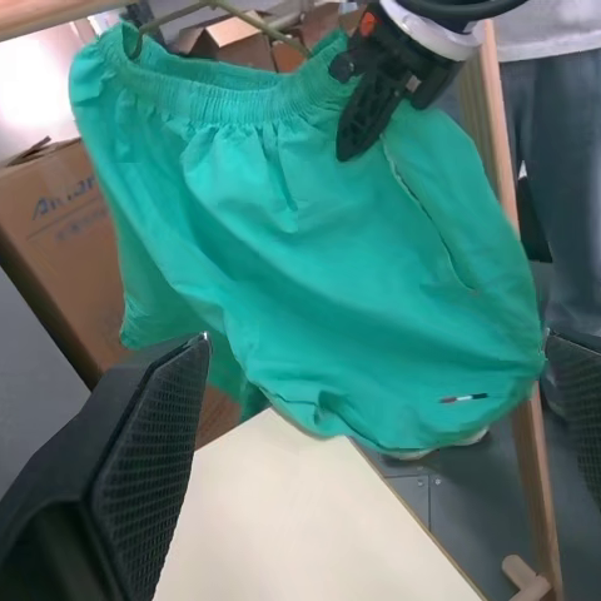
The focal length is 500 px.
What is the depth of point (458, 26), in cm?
27.3
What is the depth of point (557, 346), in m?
0.102
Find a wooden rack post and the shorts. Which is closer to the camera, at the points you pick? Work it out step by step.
Wooden rack post: pixel (532, 482), depth: about 77.2 cm
Shorts: pixel (326, 274), depth: about 40.6 cm
Comparison: 40.6 < 77.2
Closer to the camera: shorts
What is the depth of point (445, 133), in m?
0.336
